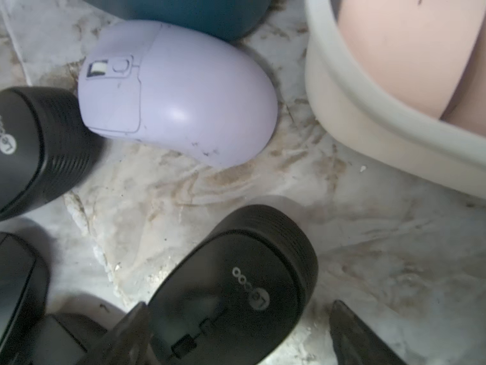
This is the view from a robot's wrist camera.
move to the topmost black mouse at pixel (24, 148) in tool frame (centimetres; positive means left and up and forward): (11.1, 5.7, 4.3)
